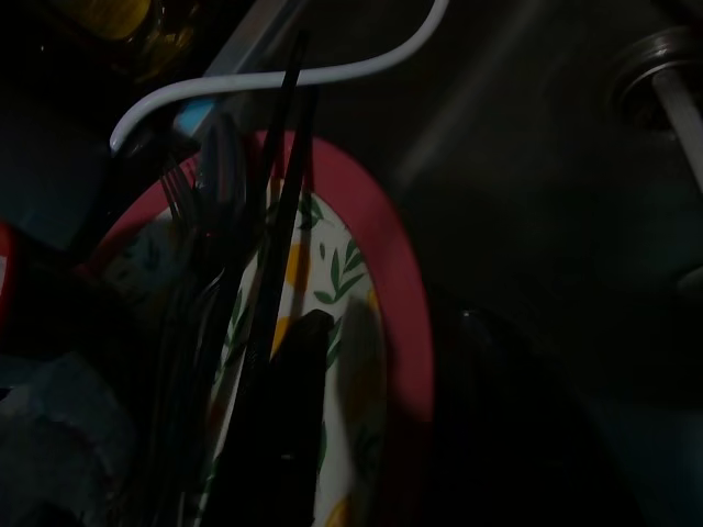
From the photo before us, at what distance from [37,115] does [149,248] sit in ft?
0.541

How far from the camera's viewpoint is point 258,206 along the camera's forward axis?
149 millimetres

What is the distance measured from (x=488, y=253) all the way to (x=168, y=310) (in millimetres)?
273

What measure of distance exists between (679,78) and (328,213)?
14.21 inches

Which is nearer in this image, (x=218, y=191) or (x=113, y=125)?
(x=218, y=191)

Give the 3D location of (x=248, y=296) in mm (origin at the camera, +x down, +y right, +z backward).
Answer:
(12, -35, -147)

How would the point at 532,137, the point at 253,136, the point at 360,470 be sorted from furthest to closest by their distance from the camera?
the point at 532,137 > the point at 253,136 > the point at 360,470

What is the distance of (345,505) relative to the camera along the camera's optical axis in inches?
3.76

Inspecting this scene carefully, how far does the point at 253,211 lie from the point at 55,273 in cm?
7.1

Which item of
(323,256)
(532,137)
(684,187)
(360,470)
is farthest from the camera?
(532,137)

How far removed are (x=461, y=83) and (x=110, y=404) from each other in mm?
386

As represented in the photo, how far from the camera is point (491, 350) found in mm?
94

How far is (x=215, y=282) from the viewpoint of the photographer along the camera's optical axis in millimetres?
153

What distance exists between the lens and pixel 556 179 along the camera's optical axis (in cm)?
36.6

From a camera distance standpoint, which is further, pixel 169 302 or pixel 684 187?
pixel 684 187

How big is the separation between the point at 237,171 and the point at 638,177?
30.9 centimetres

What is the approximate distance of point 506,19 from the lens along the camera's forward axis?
0.412 meters

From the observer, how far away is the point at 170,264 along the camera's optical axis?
0.175 m

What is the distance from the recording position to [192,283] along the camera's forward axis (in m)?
0.158

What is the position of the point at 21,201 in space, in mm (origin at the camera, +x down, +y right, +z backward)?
(-34, -200, -267)

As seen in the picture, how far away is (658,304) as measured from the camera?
29.1 cm

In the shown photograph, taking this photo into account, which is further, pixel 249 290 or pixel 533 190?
pixel 533 190

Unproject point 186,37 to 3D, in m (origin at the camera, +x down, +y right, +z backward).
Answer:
(-0.164, -0.126, -0.333)
